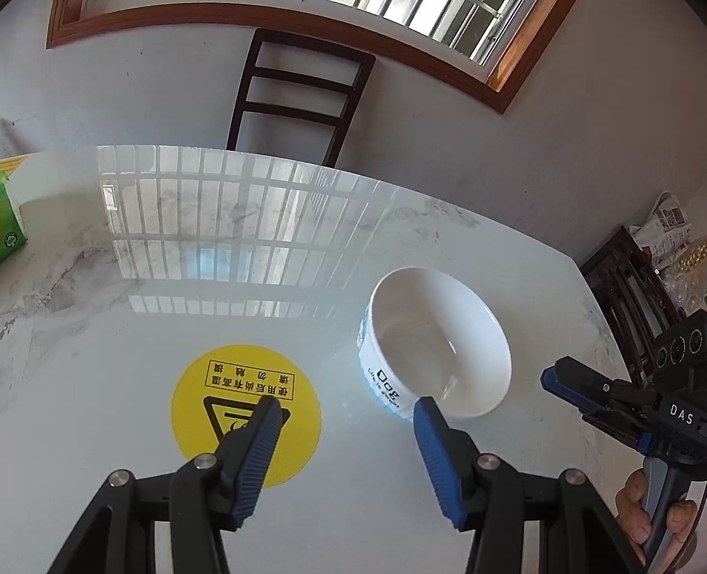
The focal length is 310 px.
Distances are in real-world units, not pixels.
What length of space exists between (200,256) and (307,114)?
0.748m

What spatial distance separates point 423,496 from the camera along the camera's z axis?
17.4 centimetres

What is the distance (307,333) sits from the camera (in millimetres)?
227

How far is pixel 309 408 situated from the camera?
0.189m

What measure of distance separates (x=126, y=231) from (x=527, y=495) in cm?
31.9

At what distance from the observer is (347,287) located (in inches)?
10.68

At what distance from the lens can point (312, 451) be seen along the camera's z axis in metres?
0.172

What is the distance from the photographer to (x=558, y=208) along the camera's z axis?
4.325 feet

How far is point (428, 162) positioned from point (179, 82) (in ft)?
2.866

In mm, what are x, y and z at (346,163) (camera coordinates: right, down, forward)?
(-21, -424, 997)

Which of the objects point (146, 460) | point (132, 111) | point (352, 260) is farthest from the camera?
point (132, 111)

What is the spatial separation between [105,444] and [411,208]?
41.7 cm

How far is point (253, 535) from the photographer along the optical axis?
125mm

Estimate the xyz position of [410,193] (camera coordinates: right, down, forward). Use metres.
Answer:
(0.084, -0.139, 0.437)

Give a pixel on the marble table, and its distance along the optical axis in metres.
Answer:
(101,335), 0.161 metres

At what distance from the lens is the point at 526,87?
802mm

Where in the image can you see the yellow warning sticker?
(247, 415)

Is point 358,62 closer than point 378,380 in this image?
No

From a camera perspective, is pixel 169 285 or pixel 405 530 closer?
pixel 405 530
